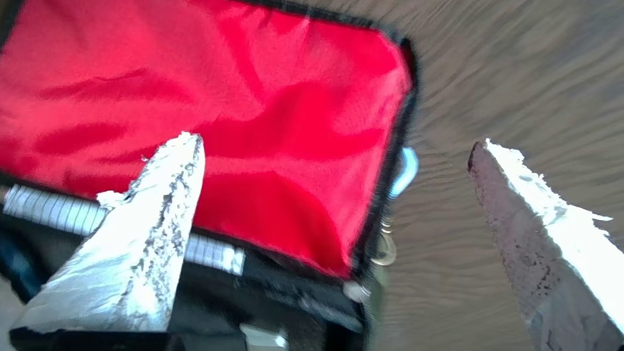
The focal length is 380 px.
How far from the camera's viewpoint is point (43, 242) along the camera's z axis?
293 mm

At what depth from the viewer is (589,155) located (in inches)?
11.62

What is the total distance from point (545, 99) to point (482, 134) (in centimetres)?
4.9

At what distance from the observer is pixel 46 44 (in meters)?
0.287

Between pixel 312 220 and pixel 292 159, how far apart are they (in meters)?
0.041

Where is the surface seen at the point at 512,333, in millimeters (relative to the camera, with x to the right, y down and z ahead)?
(235, 186, 447)

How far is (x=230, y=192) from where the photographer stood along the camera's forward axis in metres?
0.238

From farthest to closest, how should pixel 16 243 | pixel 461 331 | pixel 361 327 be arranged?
pixel 461 331
pixel 16 243
pixel 361 327

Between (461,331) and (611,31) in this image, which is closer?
(611,31)

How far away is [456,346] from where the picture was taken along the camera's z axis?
48.7 centimetres

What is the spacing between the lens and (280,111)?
0.255 metres

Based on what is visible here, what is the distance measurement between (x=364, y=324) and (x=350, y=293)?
24 mm

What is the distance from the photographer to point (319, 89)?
0.848ft

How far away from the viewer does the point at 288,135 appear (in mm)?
246

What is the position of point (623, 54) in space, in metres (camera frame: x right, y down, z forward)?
(0.203, -0.079, 0.248)

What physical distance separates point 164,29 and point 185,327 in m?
0.226

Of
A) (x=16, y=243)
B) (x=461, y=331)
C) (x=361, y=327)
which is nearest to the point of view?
(x=361, y=327)

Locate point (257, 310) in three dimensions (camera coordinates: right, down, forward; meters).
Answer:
(-0.039, 0.096, 0.268)

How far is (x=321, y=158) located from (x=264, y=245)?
0.064 meters

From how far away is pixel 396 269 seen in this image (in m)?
0.424

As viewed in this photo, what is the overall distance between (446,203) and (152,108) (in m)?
0.265

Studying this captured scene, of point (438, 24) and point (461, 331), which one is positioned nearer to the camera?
point (438, 24)
